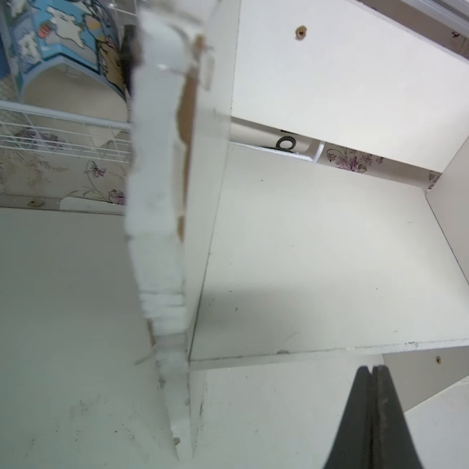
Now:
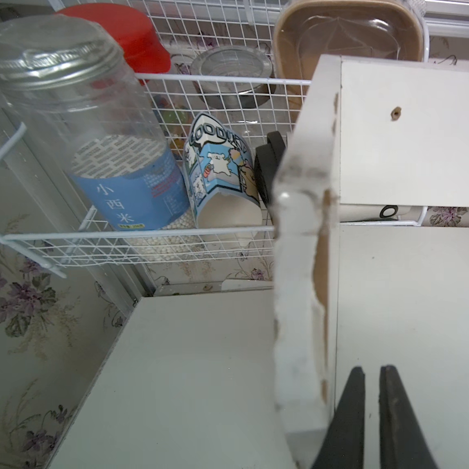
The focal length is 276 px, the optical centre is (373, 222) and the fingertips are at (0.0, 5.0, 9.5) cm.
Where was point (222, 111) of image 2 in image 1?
out of view
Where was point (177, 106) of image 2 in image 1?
out of view
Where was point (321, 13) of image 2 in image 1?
out of view
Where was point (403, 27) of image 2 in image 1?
out of view
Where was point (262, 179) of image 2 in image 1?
[130, 60]
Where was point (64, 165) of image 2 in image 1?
out of view
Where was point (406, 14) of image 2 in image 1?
out of view
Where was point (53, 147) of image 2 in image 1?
out of view
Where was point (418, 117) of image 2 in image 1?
[321, 44]
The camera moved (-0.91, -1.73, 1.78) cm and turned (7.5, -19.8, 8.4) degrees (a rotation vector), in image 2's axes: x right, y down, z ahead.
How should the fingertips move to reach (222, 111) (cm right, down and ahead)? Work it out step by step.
Same point in image 1: out of view, so can't triangulate
Depth by eye ≈ 23.6 cm
Right of the camera ≈ -12.9 cm
Down from the camera ≈ -8.9 cm
Offset = (right, down, depth) − fingertips = (-12.9, -8.9, 23.6) − (0.0, 5.0, 9.5) = (-12.9, -13.9, 14.1) cm
Between the fingers? no
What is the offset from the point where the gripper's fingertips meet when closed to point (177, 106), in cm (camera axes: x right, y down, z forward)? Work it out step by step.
Same point in image 1: out of view, so can't triangulate
Depth by eye ≈ 22.9 cm
Right of the camera ≈ -16.4 cm
Down from the camera ≈ -9.0 cm
Offset = (right, down, depth) − fingertips = (-16.4, -9.0, 22.9) − (0.0, 5.0, 9.5) = (-16.4, -14.0, 13.4) cm
Between the fingers? no
